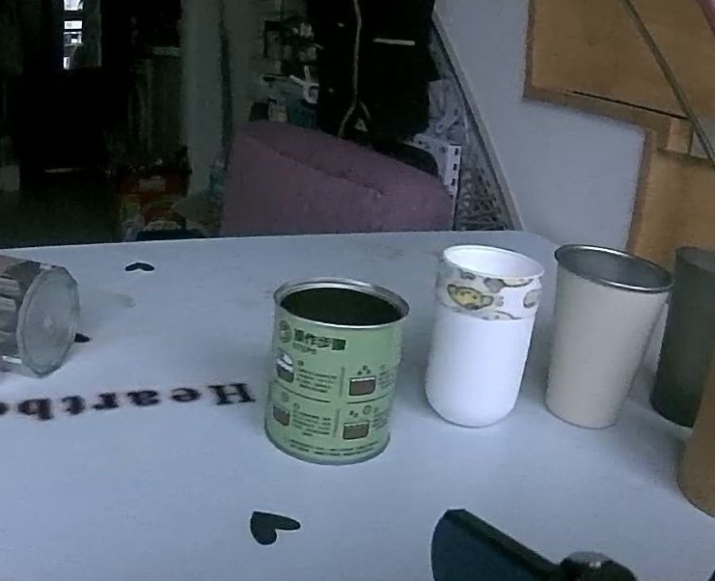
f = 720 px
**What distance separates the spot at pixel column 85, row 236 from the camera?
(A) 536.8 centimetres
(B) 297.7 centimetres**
B

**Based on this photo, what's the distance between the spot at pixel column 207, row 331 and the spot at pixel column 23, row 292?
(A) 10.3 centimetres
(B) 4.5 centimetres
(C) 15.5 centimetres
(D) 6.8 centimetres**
C

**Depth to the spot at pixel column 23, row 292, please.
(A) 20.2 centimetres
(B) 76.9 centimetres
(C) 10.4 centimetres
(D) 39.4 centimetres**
D

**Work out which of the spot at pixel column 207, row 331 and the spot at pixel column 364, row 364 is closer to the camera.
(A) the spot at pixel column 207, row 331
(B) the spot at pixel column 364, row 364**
B

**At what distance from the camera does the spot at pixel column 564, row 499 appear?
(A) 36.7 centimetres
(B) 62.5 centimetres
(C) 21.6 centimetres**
A

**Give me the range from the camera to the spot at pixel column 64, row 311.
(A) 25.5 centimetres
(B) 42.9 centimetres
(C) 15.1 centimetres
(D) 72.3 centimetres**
B

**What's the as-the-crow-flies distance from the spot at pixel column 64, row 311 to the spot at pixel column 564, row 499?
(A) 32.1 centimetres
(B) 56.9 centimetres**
A

